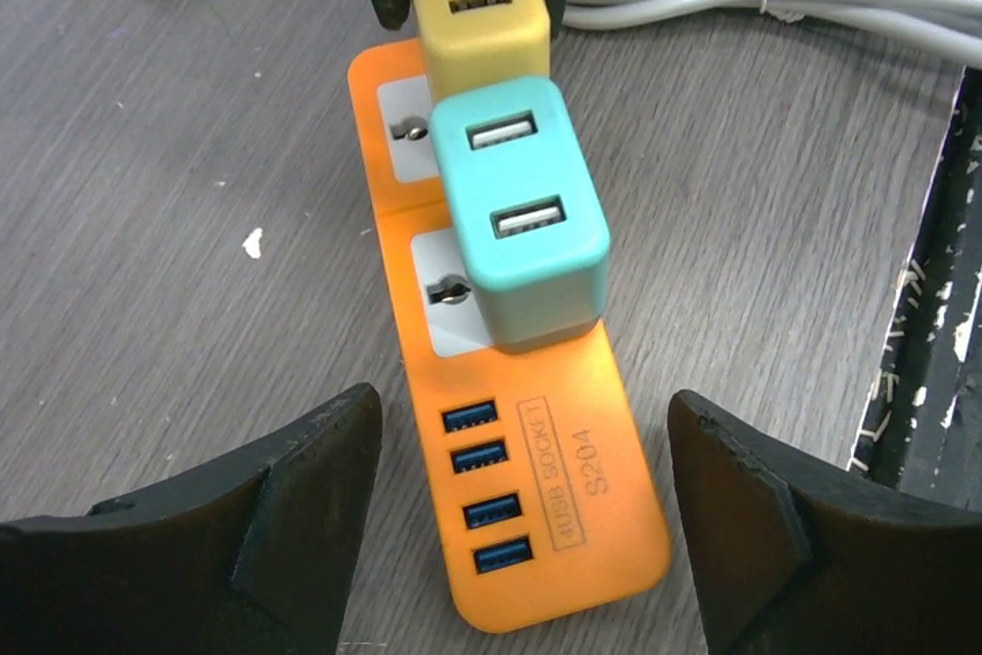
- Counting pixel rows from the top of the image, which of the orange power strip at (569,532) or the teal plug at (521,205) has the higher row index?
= the orange power strip
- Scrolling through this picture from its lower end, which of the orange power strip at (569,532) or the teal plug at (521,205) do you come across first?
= the orange power strip
